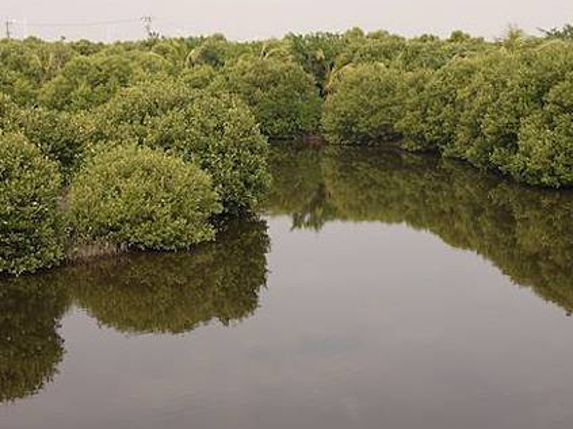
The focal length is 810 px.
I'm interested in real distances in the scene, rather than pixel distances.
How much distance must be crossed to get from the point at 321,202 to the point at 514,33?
4202 cm

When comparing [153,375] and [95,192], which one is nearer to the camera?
[153,375]

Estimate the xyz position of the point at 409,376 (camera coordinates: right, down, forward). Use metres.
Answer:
(3.05, 4.01, 20.09)

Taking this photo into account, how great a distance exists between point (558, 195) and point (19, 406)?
33.4 metres

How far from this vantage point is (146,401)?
1909 cm

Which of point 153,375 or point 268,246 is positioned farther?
point 268,246

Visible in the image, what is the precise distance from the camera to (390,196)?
153 feet

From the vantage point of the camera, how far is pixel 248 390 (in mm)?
19541

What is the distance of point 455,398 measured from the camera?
18.8 m

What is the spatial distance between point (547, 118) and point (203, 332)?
2976cm

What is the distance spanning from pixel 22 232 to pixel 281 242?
40.2 ft

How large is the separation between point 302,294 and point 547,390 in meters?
10.3

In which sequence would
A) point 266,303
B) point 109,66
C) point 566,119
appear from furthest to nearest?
point 109,66 → point 566,119 → point 266,303

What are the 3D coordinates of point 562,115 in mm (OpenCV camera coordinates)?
(15126, -5412, 44174)

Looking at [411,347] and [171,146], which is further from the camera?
[171,146]

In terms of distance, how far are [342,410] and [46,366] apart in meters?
8.04

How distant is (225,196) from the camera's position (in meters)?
37.0

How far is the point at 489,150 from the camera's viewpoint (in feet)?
175

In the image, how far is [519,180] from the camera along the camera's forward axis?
49369mm

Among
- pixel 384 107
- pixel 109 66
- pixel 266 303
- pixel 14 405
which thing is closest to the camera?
pixel 14 405

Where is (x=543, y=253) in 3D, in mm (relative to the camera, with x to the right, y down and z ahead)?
(10138, 1547, 31890)

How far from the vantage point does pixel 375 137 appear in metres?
72.7

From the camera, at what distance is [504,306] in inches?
1013
